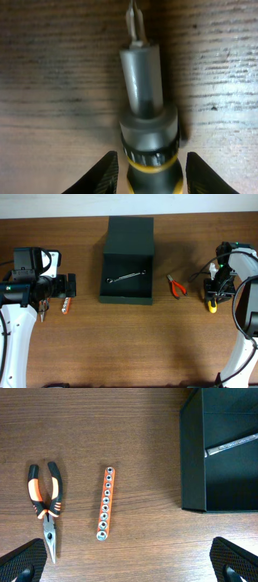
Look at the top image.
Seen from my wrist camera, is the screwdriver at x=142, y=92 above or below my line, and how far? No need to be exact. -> 5 cm up
